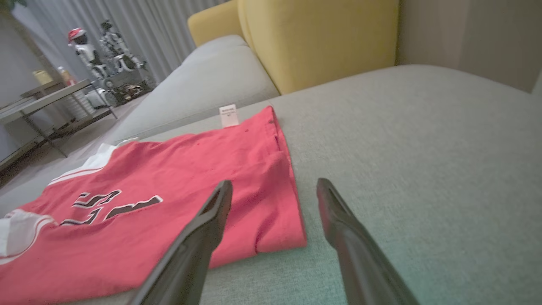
the point at (275, 102) observed depth:
0.395 meters
the point at (311, 17) range from camera:
0.458 meters
range the point at (312, 171) to the point at (311, 17):
0.422 meters
